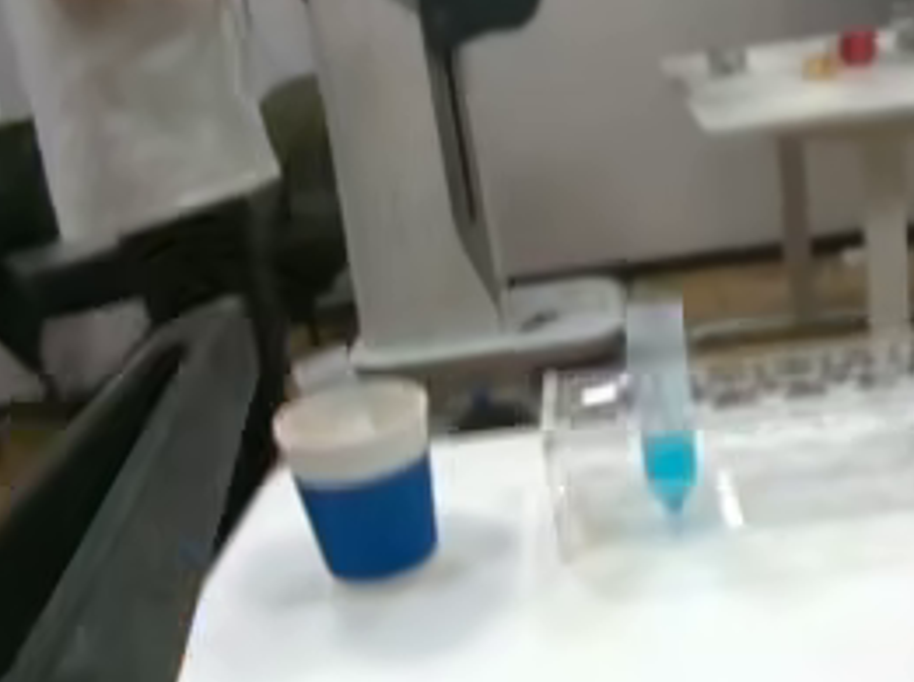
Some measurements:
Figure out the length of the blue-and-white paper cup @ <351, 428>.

10.3 cm

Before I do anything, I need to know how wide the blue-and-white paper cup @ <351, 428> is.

6.5 cm

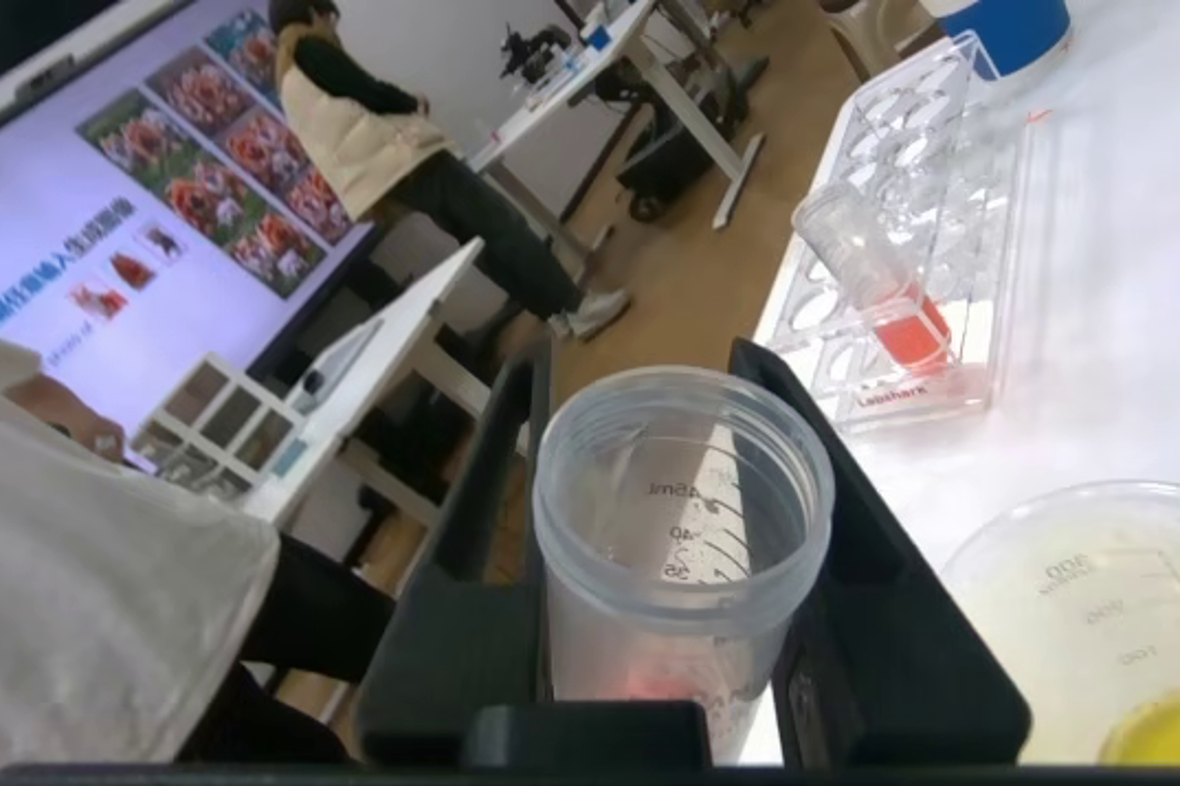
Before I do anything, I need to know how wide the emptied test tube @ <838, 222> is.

3.0 cm

